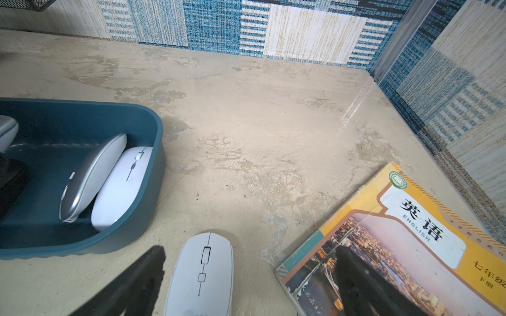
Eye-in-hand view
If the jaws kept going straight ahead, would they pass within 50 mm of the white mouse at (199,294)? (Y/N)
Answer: N
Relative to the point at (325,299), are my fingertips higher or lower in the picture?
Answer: higher
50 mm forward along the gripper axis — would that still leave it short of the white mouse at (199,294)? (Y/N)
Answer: N
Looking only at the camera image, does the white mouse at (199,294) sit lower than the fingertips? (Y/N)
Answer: Y
